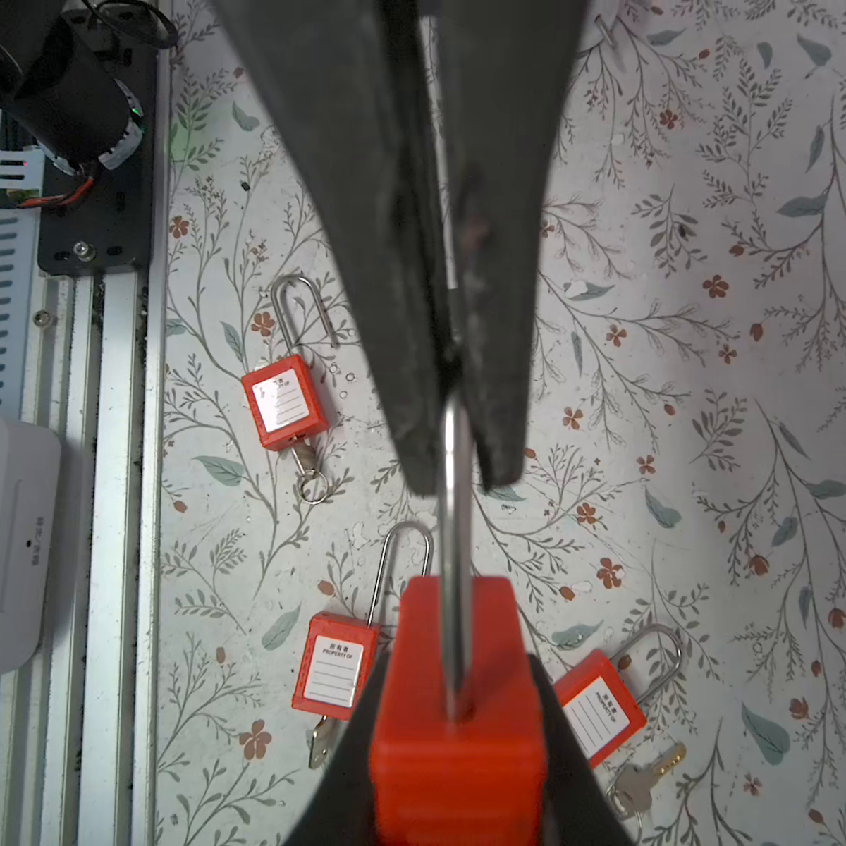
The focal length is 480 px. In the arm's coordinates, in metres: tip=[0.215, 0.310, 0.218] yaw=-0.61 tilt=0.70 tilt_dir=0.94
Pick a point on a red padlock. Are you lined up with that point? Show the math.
Red padlock: pixel (603, 712)
Going straight down, the gripper lands at: (455, 679)
Gap right in the image ≈ 0.085 m
Gap up in the image ≈ -0.065 m
Image right, in the arm's axes = (cos(yaw), sin(yaw)) = (cos(-0.61), sin(-0.61)) = (0.820, -0.573)
Image up, in the arm's axes = (-sin(yaw), cos(yaw)) = (0.573, 0.820)
Move = gap right × image right + gap up × image up = 0.085 × (0.820, -0.573) + (-0.065) × (0.573, 0.820) = (0.032, -0.102) m
Goal = tip + move = (0.215, 0.310) + (0.032, -0.102) = (0.247, 0.208) m
Length of the move = √(0.032² + (-0.102)²) = 0.107 m
Lined up (within 0.02 m)? 0.107 ≥ 0.02, so no
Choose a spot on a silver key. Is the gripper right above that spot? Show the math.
Silver key: pixel (632, 788)
Going straight down, the gripper lands at: (455, 679)
Gap right in the image ≈ 0.104 m
Gap up in the image ≈ -0.108 m
Image right, in the arm's axes = (cos(yaw), sin(yaw)) = (cos(-0.61), sin(-0.61)) = (0.820, -0.573)
Image up, in the arm's axes = (-sin(yaw), cos(yaw)) = (0.573, 0.820)
Move = gap right × image right + gap up × image up = 0.104 × (0.820, -0.573) + (-0.108) × (0.573, 0.820) = (0.023, -0.148) m
Goal = tip + move = (0.215, 0.310) + (0.023, -0.148) = (0.238, 0.162) m
Length of the move = √(0.023² + (-0.148)²) = 0.150 m
Lined up (within 0.02 m)? 0.150 ≥ 0.02, so no
